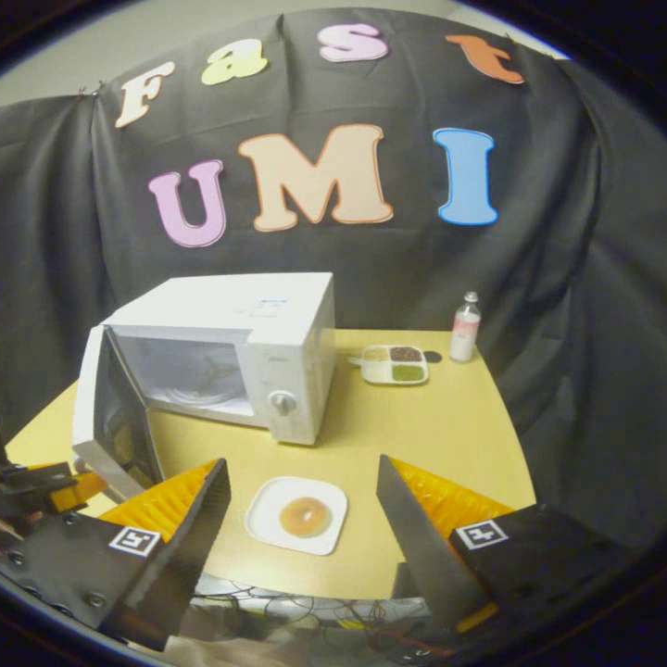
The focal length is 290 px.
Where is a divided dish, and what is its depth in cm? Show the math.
Pixel: (394, 364)
Edge pixels: (359, 365), (427, 365)
Size in the image = 427 - 359 = 68 px
Real size ≈ 16.1 cm
Distance = focal length · real size / size in the image = 290 · 16.1 / 68 = 68.7 cm
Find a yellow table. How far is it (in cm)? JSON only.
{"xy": [447, 435], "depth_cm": 46.1}
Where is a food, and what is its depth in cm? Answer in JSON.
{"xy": [304, 516], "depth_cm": 35.8}
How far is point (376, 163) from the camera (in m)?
0.568
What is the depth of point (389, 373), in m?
0.637
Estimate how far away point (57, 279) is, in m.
0.838
